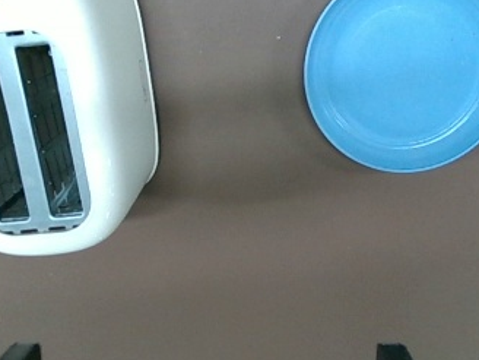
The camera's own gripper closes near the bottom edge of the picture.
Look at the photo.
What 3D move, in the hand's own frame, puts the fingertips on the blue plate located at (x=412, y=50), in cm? right: 16.7, then up: 11.5, then forward: 38.5
